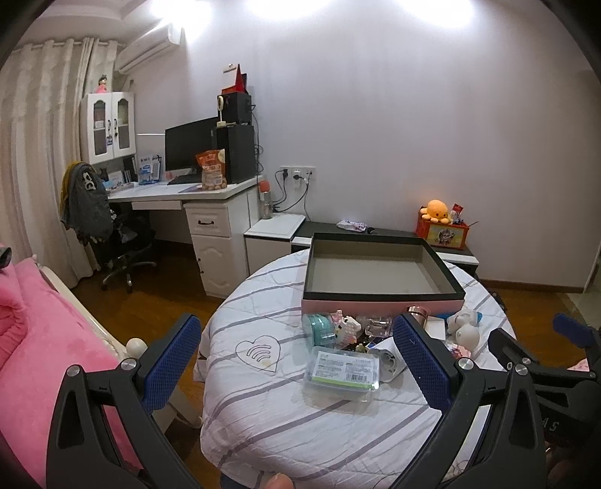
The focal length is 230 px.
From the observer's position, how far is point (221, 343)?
12.46 inches

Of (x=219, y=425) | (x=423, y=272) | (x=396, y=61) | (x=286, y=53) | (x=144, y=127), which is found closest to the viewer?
(x=219, y=425)

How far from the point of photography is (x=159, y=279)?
1686mm

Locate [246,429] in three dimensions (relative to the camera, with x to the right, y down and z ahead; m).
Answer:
(-0.056, 0.208, 0.202)

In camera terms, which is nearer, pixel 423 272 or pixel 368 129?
pixel 423 272

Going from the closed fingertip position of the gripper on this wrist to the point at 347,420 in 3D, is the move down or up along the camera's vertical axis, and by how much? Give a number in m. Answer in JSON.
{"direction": "down", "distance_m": 0.162}

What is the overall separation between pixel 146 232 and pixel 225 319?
174.9 cm

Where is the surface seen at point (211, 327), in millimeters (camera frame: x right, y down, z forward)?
(-145, 137, 366)

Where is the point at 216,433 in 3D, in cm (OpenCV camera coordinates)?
(-10.7, 25.0, 22.5)

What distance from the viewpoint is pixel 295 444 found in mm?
181

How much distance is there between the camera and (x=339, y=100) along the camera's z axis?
1267mm

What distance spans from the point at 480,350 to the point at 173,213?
2.359m

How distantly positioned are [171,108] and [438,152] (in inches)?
85.18

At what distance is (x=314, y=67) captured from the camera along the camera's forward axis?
1.193 meters

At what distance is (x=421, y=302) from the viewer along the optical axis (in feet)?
1.068

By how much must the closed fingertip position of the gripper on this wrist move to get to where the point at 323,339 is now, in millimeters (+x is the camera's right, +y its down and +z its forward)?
(38, 87, 160)

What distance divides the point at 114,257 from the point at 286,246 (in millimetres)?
1418

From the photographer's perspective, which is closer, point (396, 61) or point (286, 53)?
point (396, 61)

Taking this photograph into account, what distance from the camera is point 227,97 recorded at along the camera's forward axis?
115.7 centimetres

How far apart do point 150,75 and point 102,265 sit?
1847mm

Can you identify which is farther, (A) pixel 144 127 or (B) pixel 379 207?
(A) pixel 144 127

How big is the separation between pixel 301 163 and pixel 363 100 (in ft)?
2.024

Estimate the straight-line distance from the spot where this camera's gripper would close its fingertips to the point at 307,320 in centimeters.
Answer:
20.2

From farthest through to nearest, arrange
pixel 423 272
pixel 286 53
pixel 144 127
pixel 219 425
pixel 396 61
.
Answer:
pixel 144 127 > pixel 286 53 > pixel 396 61 > pixel 423 272 > pixel 219 425

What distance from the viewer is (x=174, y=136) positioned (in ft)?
4.877

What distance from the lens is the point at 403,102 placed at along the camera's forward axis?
3.787 ft

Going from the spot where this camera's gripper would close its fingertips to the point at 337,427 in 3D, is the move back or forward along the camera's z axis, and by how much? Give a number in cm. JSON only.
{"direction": "forward", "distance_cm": 6.8}
